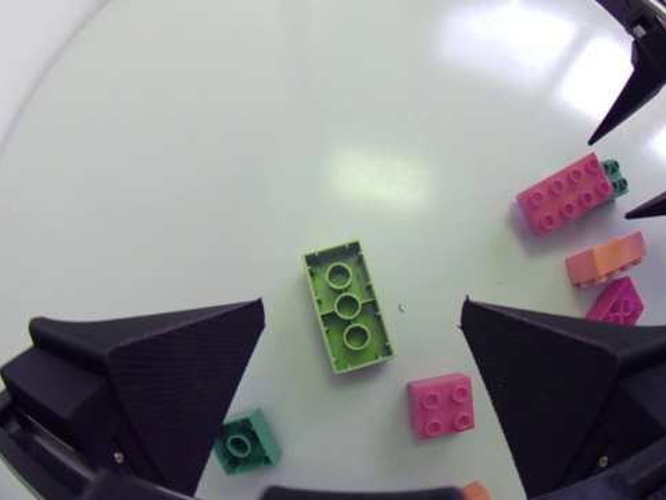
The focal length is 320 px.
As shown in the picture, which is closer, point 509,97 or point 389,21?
point 509,97

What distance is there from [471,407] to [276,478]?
0.396 ft

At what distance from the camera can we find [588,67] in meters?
0.217

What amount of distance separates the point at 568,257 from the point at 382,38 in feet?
0.748

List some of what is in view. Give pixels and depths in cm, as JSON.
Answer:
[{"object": "small green brick", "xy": [243, 443], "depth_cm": 14.8}, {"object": "long lime brick", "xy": [346, 309], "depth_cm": 15.8}, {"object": "small red square", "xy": [443, 407], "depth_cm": 14.2}]

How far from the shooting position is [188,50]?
0.757ft

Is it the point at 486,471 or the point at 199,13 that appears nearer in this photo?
the point at 486,471

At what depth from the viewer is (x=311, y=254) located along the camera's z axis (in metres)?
0.160

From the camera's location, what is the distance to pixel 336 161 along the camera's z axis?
0.196 metres

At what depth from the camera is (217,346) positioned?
3.11 inches

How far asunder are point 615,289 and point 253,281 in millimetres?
241

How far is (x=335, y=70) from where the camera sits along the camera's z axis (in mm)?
214

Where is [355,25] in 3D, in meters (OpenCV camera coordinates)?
(0.016, -0.196, 0.227)

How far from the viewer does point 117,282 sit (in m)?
0.184

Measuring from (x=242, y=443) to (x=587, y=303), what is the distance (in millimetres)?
239

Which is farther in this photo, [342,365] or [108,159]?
[108,159]

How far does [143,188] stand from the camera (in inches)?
7.82

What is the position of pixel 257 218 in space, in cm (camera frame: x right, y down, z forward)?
(-4.7, -1.9, 18.9)
